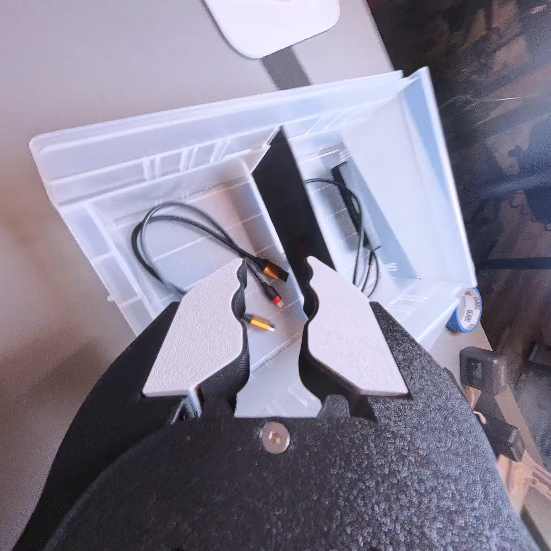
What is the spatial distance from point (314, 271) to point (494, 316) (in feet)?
8.854

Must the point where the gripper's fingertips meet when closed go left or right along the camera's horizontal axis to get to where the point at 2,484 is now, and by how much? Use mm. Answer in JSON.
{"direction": "left", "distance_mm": 191}

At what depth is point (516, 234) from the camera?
2.119 metres

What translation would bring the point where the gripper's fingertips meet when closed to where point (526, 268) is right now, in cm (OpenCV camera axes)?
(180.6, -4.2, 151.7)

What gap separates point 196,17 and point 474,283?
1.225 ft

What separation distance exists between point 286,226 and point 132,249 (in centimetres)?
13.6

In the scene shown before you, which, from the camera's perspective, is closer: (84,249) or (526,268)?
(84,249)

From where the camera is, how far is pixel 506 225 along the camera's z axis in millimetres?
2034

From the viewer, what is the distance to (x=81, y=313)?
7.10 inches

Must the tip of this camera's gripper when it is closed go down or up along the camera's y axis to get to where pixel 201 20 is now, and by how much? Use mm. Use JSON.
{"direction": "up", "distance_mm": 228}

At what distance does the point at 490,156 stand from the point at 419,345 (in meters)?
2.197

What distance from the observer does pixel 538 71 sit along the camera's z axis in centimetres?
103.4

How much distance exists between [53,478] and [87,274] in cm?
17.5

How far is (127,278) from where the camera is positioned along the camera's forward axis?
0.151m

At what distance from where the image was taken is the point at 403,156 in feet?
0.793

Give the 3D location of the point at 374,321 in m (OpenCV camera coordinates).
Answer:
(0.036, 0.017, 0.085)

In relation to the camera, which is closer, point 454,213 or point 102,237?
point 102,237

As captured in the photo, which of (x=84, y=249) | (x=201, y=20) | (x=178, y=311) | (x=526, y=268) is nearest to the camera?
(x=178, y=311)

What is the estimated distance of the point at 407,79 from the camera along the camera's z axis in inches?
7.72

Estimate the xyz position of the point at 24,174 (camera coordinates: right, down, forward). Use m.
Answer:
(-0.179, -0.072, 0.165)

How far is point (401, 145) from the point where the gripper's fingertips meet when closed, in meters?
0.203

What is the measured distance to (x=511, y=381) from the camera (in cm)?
216.2

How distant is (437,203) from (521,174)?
0.275 meters

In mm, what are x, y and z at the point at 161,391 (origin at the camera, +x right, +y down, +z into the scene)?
(-31, 31, 62)

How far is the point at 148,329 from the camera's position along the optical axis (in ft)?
0.265

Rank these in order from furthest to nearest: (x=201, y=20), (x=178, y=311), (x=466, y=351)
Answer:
(x=466, y=351) > (x=201, y=20) > (x=178, y=311)

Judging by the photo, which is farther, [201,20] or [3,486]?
[201,20]
